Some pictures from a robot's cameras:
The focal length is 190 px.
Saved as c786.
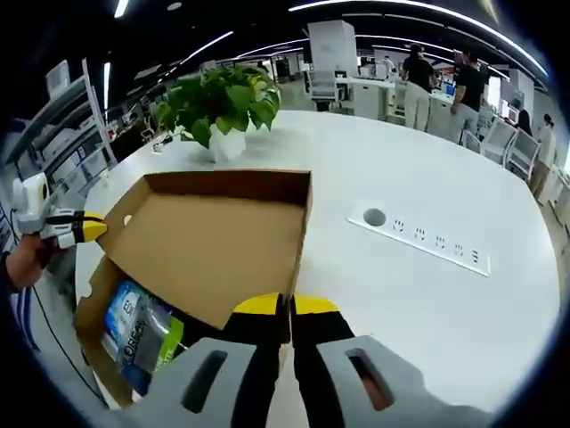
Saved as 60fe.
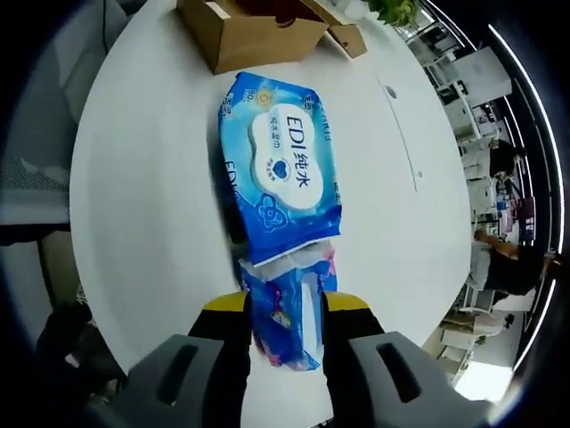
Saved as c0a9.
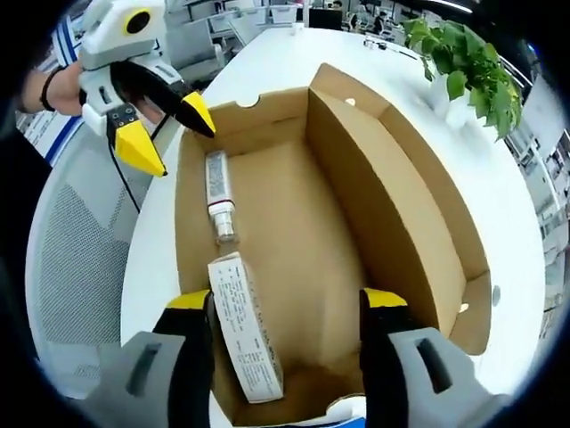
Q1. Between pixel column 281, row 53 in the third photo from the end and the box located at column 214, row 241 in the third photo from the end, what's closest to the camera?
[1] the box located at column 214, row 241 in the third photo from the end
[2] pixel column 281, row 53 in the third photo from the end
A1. [1]

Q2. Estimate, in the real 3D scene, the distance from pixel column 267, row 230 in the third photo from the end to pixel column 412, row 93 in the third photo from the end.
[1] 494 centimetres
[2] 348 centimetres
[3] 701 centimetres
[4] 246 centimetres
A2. [4]

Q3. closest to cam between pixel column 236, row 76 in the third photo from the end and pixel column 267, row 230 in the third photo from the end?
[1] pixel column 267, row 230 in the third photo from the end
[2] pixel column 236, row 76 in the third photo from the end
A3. [1]

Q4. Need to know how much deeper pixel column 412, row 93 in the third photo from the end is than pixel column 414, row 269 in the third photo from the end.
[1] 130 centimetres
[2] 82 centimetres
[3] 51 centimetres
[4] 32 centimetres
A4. [1]

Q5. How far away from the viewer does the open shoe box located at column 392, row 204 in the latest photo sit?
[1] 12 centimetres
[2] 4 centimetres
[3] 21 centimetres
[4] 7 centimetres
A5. [1]

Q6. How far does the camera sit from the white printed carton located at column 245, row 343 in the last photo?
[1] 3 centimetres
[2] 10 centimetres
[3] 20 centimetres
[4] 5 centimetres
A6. [2]

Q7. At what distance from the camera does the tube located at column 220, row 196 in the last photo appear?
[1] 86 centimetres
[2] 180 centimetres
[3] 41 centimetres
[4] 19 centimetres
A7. [4]

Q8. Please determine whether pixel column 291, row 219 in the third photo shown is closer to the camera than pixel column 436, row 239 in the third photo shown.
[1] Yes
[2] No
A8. [2]

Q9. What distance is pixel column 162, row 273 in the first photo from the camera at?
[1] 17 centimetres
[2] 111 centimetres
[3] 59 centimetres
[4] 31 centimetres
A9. [1]

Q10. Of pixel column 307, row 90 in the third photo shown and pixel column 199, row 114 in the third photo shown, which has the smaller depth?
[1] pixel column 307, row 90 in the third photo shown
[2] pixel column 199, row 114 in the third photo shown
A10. [2]

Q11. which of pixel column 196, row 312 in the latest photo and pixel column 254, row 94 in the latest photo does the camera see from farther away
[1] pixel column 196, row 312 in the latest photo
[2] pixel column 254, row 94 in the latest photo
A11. [2]

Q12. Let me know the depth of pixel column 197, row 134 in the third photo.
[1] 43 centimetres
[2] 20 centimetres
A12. [2]

